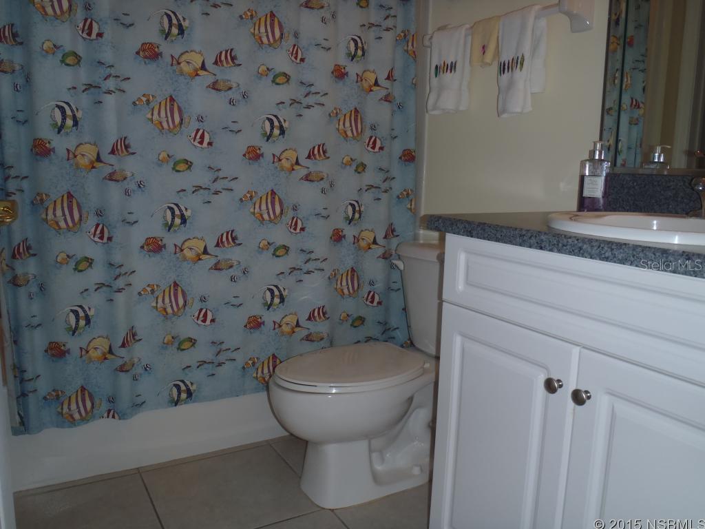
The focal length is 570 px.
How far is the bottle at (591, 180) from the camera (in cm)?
139.9
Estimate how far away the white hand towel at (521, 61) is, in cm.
167.1
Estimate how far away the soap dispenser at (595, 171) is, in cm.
139.9
